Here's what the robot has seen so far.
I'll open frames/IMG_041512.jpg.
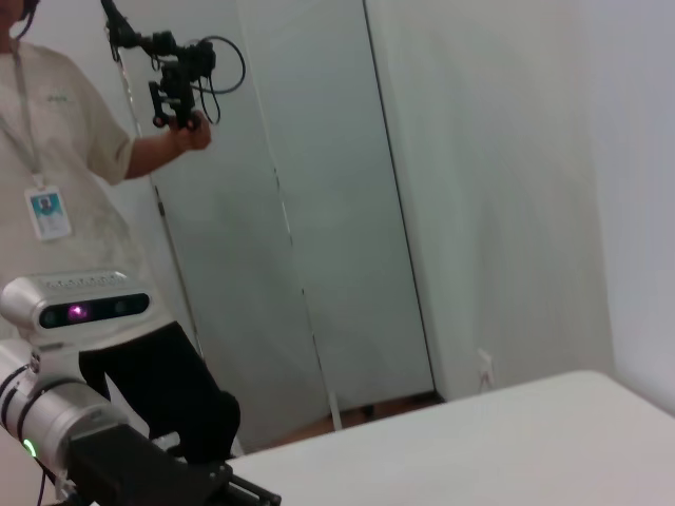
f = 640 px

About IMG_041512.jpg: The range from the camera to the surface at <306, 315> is 2.06 m.
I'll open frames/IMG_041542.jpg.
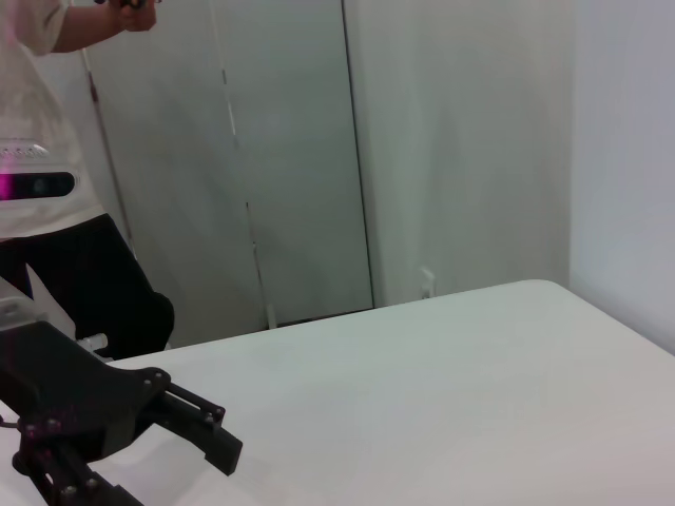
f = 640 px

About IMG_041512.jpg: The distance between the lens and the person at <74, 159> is 1.18 m.
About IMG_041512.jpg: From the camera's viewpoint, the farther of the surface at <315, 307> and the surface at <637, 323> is the surface at <315, 307>.
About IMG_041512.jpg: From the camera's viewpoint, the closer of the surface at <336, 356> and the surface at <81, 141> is the surface at <81, 141>.
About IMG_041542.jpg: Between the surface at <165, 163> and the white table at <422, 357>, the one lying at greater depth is the surface at <165, 163>.
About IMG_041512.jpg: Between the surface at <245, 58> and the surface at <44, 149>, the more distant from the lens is the surface at <245, 58>.
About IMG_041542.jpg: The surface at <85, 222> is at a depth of 1.22 m.
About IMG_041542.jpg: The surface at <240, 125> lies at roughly 1.88 m from the camera.
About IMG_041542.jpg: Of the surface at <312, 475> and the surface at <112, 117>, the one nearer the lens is the surface at <312, 475>.
